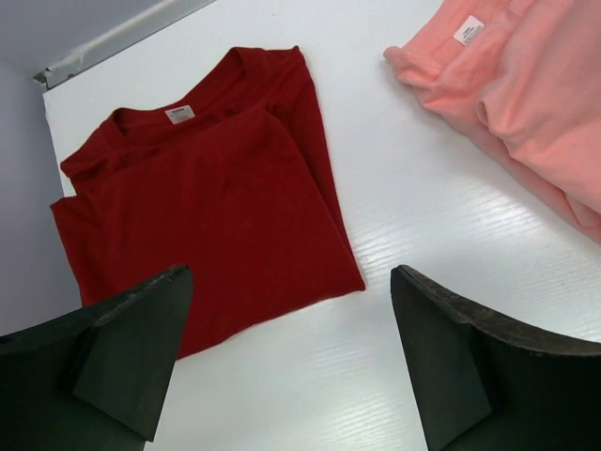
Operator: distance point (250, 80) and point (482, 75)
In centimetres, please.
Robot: around 21.2 cm
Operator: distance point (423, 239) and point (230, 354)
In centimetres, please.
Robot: around 20.8 cm
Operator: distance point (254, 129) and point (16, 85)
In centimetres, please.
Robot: around 34.7 cm
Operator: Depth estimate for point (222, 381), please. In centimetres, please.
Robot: around 34.8 cm
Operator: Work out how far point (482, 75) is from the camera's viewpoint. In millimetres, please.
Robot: around 308 mm
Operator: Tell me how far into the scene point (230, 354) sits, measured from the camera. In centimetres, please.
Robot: around 34.9 cm
